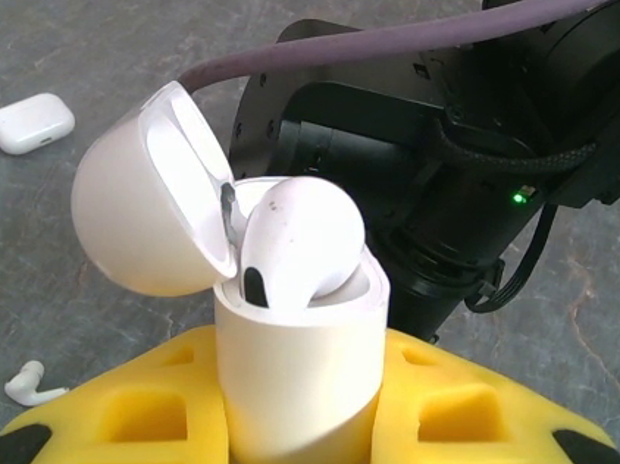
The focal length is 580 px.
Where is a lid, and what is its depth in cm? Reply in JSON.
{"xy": [149, 181], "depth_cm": 5.8}
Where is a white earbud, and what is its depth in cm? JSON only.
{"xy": [303, 240], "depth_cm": 6.6}
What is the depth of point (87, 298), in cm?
36.4
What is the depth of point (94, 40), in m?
0.549
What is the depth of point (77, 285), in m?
0.369
